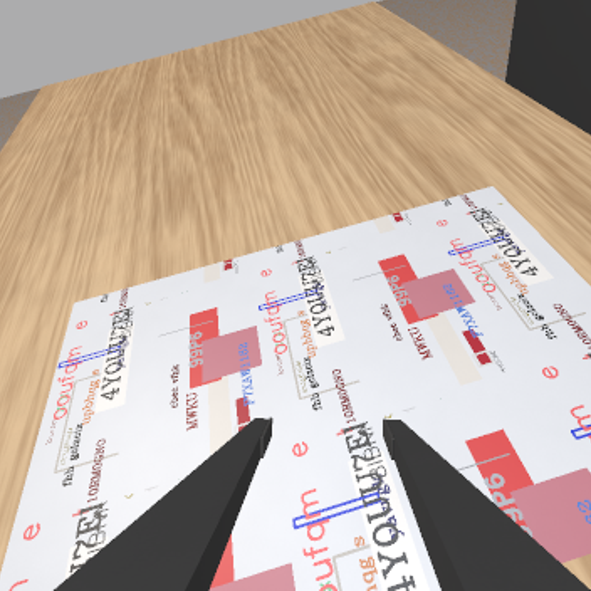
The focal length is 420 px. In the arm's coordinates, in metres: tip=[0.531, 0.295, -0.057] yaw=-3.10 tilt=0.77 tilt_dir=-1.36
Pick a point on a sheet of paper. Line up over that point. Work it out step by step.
Sheet of paper: pixel (348, 358)
Where the gripper would land if lowered straight down: (337, 452)
Offset right in the picture ≈ 0.007 m
Offset up in the picture ≈ 0.049 m
Picture right, in the arm's axes = (cos(yaw), sin(yaw)) = (cos(-3.10), sin(-3.10)) = (-0.999, -0.042)
Picture up, in the arm's axes = (-sin(yaw), cos(yaw)) = (0.042, -0.999)
Move = offset right × picture right + offset up × picture up = 0.007 × (-0.999, -0.042) + 0.049 × (0.042, -0.999) = (-0.005, -0.049) m
Goal = tip + move = (0.531, 0.295) + (-0.005, -0.049) = (0.526, 0.246) m
Distance to move = √((-0.005)² + (-0.049)²) = 0.049 m
Lined up to begin with (within 0.02 m)? 0.049 ≥ 0.02, so no
